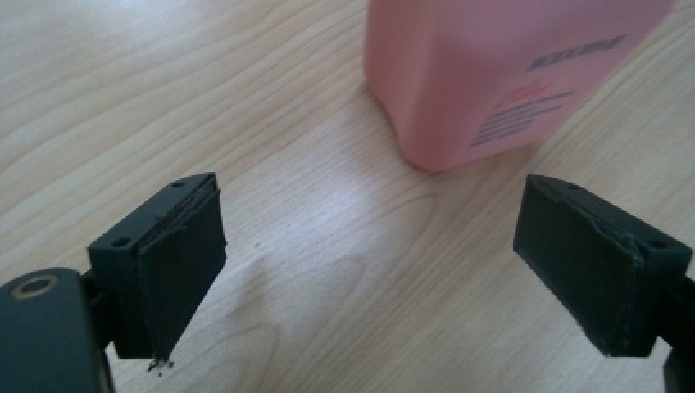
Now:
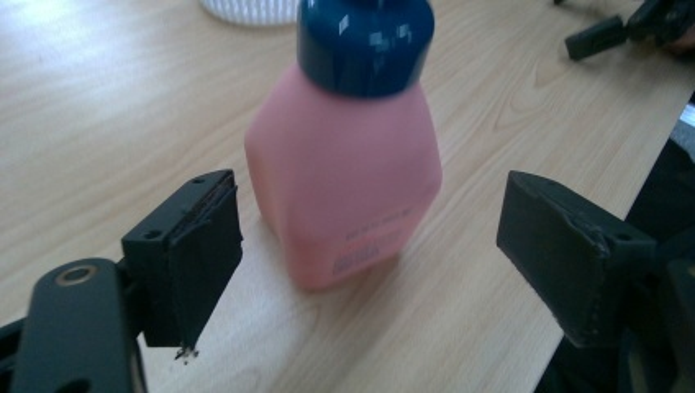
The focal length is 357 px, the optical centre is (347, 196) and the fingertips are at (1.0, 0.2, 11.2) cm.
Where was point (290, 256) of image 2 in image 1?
[419, 105]
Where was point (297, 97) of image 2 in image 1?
out of view
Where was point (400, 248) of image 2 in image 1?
[540, 137]
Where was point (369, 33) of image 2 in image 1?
out of view
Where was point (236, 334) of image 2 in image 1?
[334, 216]
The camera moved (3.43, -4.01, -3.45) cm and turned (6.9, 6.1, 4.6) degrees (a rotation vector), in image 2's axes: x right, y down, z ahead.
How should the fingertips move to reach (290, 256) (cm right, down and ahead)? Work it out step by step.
Same point in image 1: (419, 105)
Lens distortion: small
Corrected for the turn = (419, 105) rotated by (-6.9, -6.1, -4.6) degrees = (373, 147)
Shift in y = 147 - 256 = -109 px
Pixels from centre = 147 - 196 = -49 px
Depth = (focal length · move down - pixels from centre · move ahead) / shift = (357 · (-4.01) - (-49) · (-3.45)) / (-109) = (-1431.57 - 169.05) / (-109) = -1600.62 / (-109) = 14.7 cm
Right of the camera = (x - centre x) · depth / focal length = (290 - 347) · 14.7 / 357 = -2.3 cm
Down from the camera = (y - centre y) · depth / focal length = (256 - 196) · 14.7 / 357 = 2.5 cm
Offset = (right, down, depth) - fingertips = (-2.3, 2.5, 14.7) - (1.0, 0.2, 11.2) = (-3.3, 2.3, 3.5) cm
Between the fingers? no
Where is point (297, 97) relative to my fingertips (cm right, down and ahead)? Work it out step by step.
Same point in image 1: out of view, so can't triangulate
Depth by eye ≈ 10.8 cm
Right of the camera = (x - centre x) · depth / focal length = (297 - 347) · 10.8 / 357 = -1.5 cm
Down from the camera = (y - centre y) · depth / focal length = (97 - 196) · 10.8 / 357 = -3.0 cm
Offset = (right, down, depth) - fingertips = (-1.5, -3.0, 10.8) - (1.0, 0.2, 11.2) = (-2.5, -3.2, -0.4) cm
Between the fingers? no
